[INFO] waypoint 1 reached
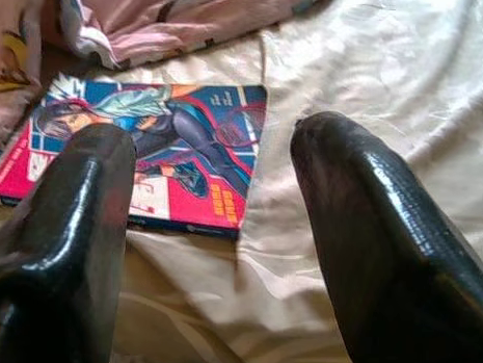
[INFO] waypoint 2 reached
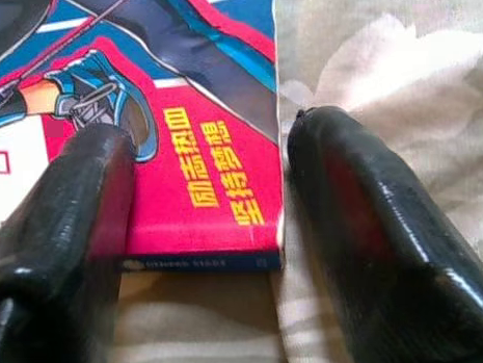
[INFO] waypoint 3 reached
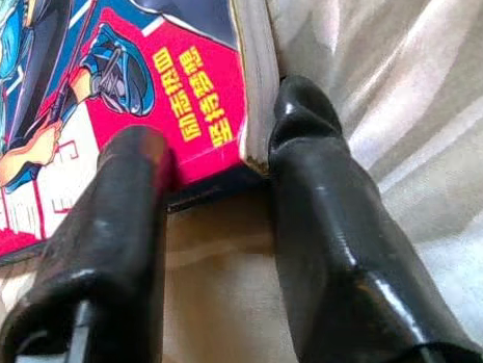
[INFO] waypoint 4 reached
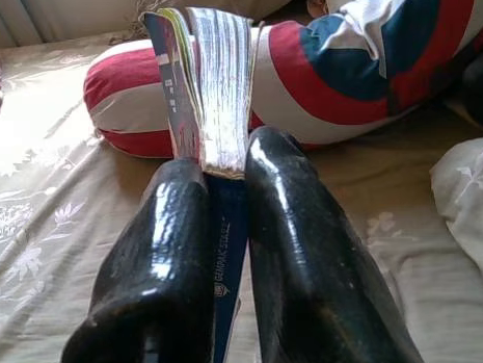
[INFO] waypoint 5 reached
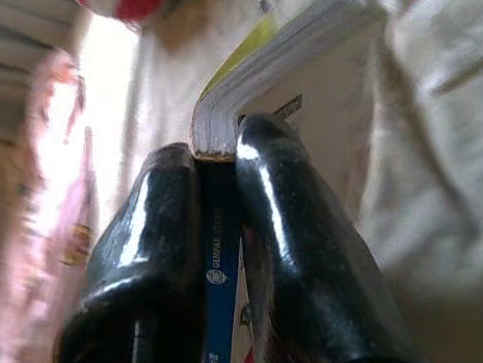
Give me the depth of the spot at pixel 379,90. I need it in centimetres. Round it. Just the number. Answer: 27
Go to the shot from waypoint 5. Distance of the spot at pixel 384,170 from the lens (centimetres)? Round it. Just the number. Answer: 25
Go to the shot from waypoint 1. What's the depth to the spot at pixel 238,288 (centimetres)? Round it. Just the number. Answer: 26
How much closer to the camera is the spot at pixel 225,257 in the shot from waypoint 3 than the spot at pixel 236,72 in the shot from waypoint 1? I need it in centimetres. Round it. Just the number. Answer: 31
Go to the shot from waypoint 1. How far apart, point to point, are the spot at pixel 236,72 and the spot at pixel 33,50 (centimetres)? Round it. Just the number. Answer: 19
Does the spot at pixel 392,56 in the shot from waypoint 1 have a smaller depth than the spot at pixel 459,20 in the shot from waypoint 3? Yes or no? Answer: No.
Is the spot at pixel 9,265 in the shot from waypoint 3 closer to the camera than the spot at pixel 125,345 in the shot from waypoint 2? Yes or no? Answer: No.
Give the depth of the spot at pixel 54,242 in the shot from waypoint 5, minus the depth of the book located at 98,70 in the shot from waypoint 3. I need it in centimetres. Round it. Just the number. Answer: 62
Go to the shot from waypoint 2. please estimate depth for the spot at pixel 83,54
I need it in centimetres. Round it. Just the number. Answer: 12
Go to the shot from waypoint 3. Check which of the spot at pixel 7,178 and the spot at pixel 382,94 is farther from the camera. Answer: spot at pixel 7,178
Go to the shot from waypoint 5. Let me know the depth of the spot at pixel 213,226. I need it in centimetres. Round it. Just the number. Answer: 8
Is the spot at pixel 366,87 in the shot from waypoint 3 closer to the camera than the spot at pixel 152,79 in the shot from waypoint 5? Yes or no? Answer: Yes.
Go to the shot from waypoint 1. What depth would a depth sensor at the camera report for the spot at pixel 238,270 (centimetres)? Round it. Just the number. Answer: 26
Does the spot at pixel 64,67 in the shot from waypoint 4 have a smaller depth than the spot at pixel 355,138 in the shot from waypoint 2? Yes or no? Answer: No.
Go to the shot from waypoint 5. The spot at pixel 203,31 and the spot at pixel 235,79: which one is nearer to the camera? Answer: spot at pixel 235,79
